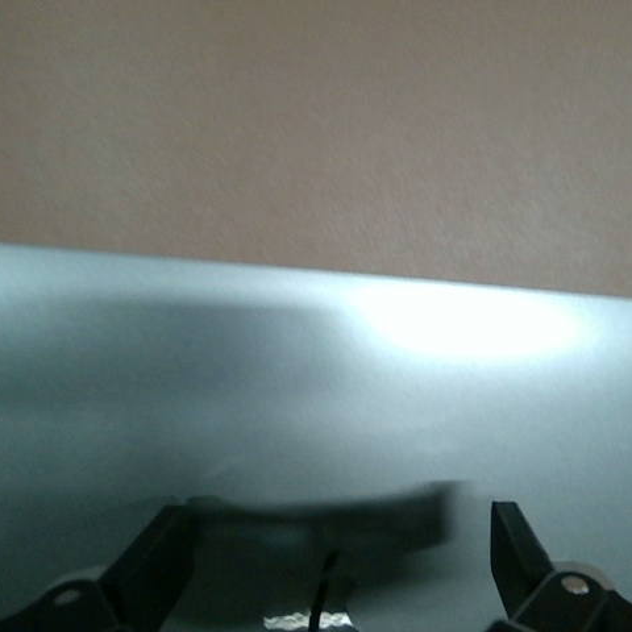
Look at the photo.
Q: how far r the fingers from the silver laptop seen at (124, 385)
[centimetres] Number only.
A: 7.9
